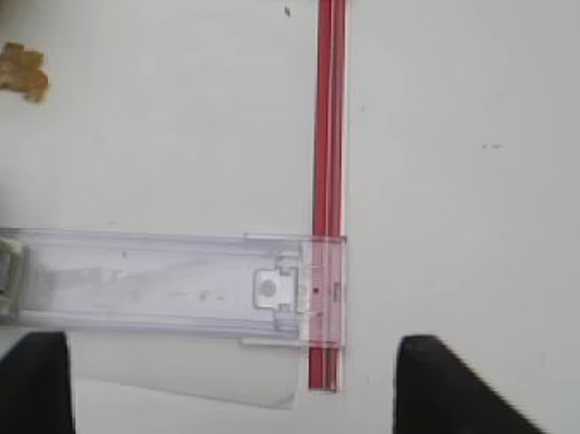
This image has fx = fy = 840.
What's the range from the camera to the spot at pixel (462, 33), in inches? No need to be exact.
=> roughly 12 inches
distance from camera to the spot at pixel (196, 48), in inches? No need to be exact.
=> roughly 12 inches
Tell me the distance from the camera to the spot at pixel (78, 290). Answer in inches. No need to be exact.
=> roughly 12 inches
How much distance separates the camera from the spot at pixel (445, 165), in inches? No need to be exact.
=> roughly 12 inches
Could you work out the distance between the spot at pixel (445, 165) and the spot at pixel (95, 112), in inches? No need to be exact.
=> roughly 5 inches
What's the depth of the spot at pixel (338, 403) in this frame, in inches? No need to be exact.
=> roughly 11 inches
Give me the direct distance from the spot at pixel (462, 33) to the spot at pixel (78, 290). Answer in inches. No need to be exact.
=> roughly 7 inches
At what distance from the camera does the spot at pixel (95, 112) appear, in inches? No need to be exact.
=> roughly 12 inches
